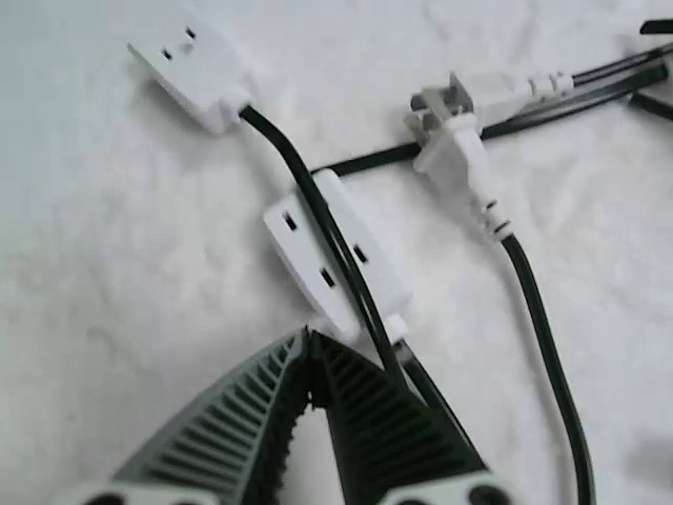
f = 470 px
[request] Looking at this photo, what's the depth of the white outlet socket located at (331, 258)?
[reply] About 15.4 cm from the camera.
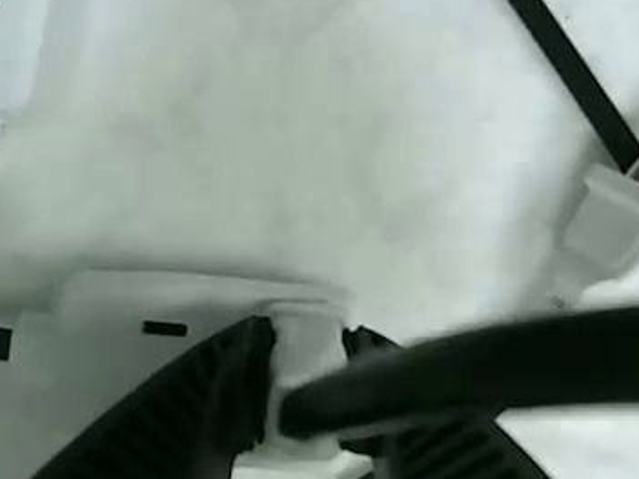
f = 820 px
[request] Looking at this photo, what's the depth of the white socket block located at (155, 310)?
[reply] About 15.0 cm from the camera.
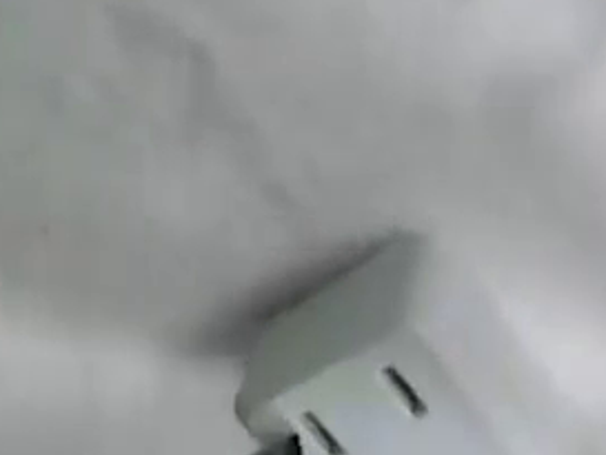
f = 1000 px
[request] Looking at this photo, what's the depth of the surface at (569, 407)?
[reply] About 13.9 cm from the camera.
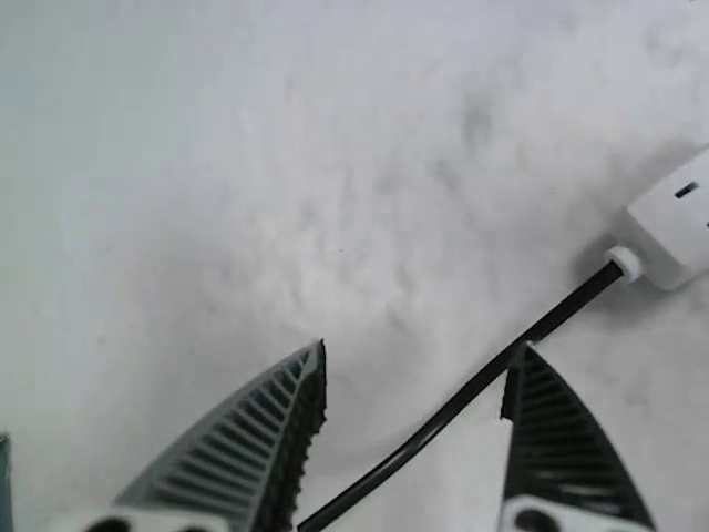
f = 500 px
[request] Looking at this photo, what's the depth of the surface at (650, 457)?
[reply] About 14.7 cm from the camera.
